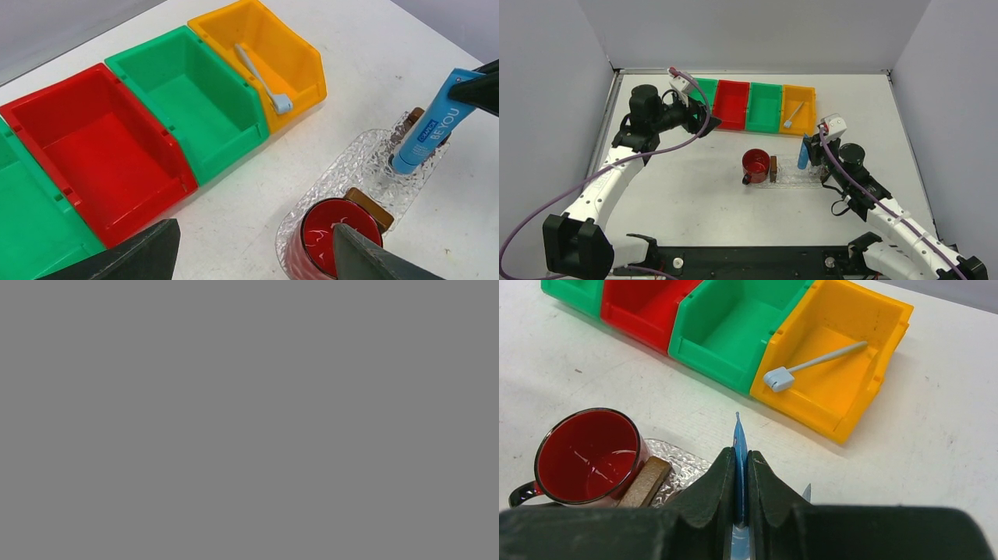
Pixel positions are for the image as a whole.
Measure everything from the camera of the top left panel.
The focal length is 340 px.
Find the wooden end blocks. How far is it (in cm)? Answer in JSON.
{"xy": [371, 208], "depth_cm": 37.1}
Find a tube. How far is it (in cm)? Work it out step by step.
Location: (430, 134)
Edge pixels: (425, 112), (451, 131)
Size in pixels = sqrt((451 - 425)**2 + (131 - 112)**2) = 32 px
Physical size ~ 3.3 cm
Distance = focal length * physical size / size in pixels = 340 * 3.3 / 32 = 35.1 cm
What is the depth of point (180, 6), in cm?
56.8
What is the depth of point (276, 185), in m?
0.454
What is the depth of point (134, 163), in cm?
42.5
